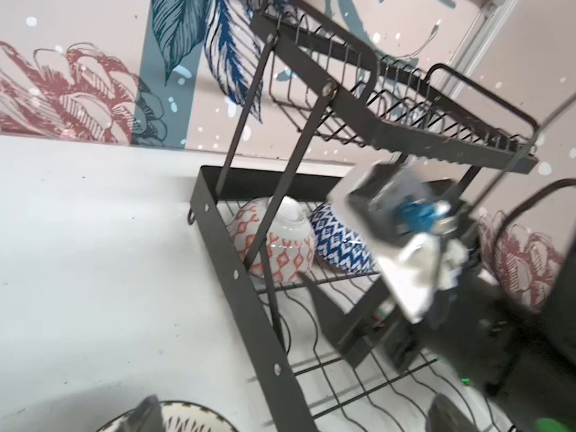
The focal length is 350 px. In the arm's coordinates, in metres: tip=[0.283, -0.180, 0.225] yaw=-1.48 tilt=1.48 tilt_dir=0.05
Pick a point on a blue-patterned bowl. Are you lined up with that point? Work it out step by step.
Blue-patterned bowl: at (341, 247)
Where the gripper would land, going straight down: below the picture
Error right in the picture ≈ 0.140 m
Error up in the picture ≈ 0.317 m
Picture right, in the arm's axes = (cos(yaw), sin(yaw)) = (cos(-1.48), sin(-1.48)) = (0.091, -0.996)
Picture up, in the arm's axes = (-sin(yaw), cos(yaw)) = (0.996, 0.091)
Move = error right · picture right + error up · picture up = 0.140 · (0.091, -0.996) + 0.317 · (0.996, 0.091) = (0.328, -0.111) m
Goal = tip + move = (0.283, -0.180) + (0.328, -0.111) = (0.611, -0.291) m
Length of the move = √(0.328² + (-0.111)²) = 0.346 m
Lined up (within 0.02 m)? 0.346 ≥ 0.02, so no
